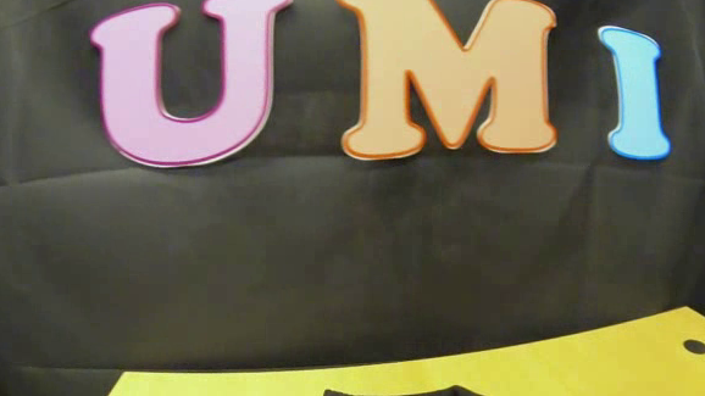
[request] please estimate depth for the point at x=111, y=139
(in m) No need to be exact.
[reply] 0.49 m
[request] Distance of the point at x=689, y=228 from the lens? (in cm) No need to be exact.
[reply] 55 cm
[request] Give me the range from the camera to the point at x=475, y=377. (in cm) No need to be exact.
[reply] 46 cm
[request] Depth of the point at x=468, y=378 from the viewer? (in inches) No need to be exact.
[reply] 18 in
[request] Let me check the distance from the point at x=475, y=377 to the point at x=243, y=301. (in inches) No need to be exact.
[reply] 14 in
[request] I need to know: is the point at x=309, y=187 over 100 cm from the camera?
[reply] No
